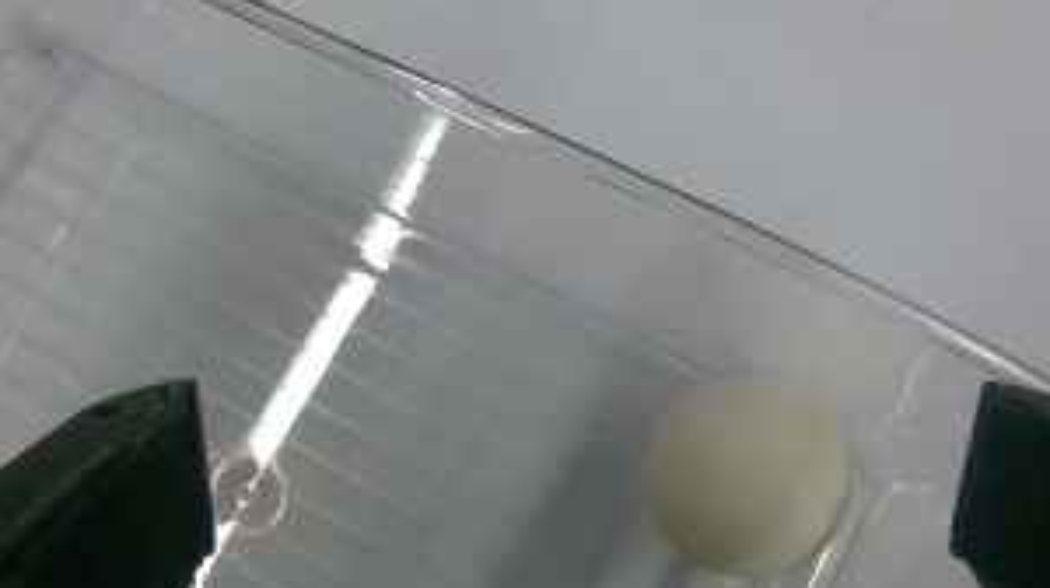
<question>Determine whether the white ball is wider than 0.02 m. (Y/N)</question>
<answer>Y</answer>
